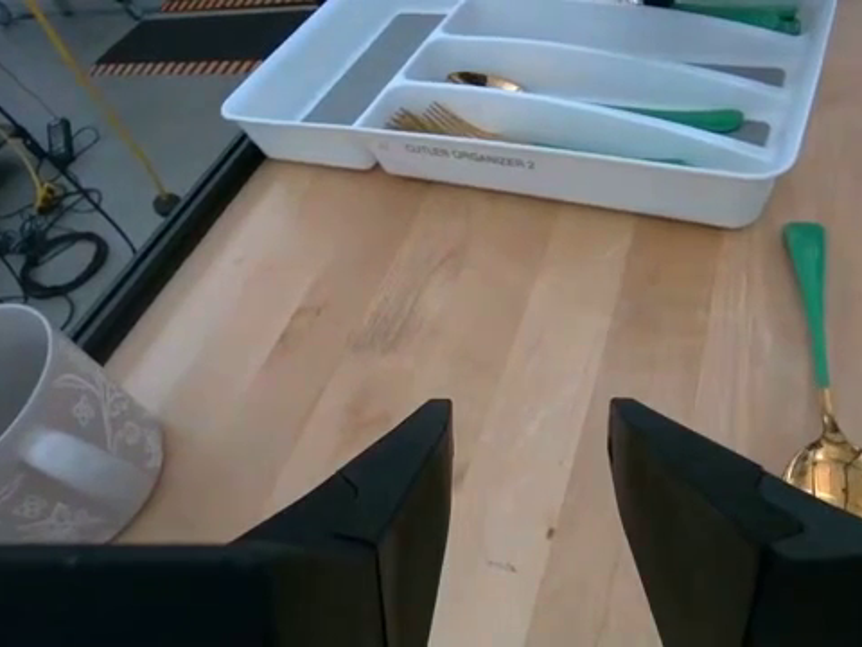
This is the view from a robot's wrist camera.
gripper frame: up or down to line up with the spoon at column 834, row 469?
down
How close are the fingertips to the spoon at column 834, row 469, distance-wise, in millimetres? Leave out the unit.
179
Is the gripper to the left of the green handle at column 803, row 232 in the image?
Yes
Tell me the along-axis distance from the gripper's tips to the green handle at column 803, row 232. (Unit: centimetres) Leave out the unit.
21.1
